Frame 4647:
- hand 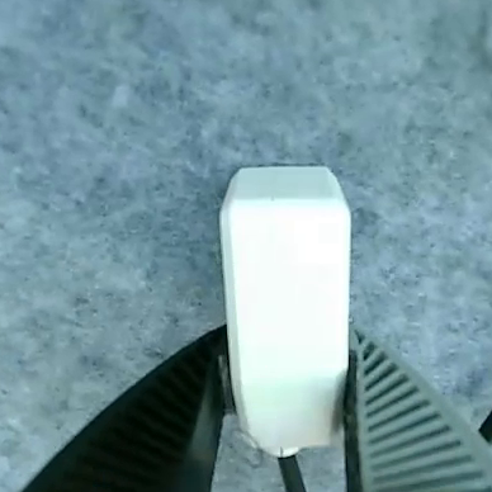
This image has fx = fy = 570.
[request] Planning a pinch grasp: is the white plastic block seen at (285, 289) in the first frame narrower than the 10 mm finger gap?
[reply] nope
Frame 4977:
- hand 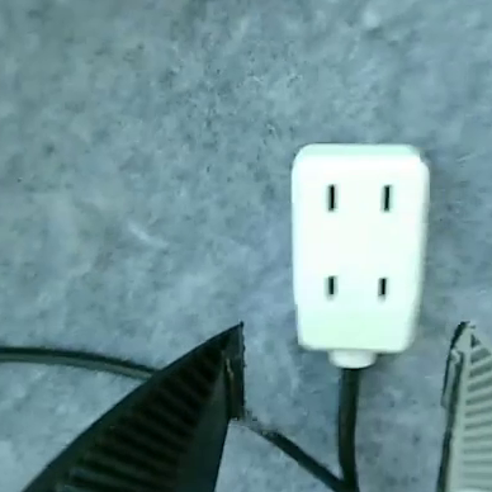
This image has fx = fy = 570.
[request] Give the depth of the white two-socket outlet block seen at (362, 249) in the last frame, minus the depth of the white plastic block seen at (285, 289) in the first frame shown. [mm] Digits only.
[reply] 31
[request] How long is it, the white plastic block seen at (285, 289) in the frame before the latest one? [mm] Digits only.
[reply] 58
